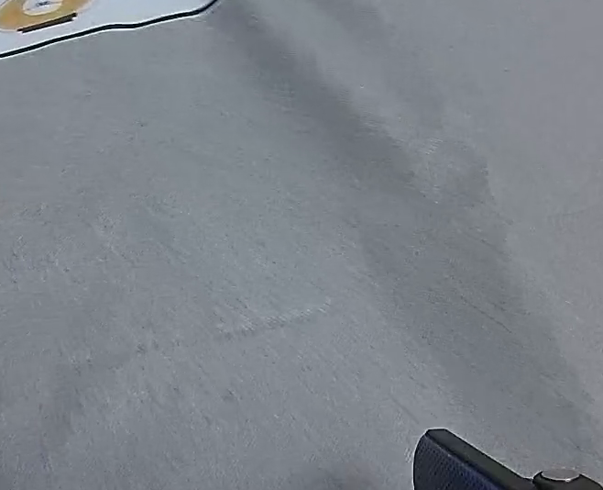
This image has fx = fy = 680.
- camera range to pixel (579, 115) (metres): 0.312
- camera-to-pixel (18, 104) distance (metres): 0.311
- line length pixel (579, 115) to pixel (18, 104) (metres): 0.273
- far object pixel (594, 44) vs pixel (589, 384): pixel (594, 44)
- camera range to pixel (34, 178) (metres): 0.278
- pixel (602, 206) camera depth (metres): 0.273
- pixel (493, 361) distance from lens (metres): 0.222
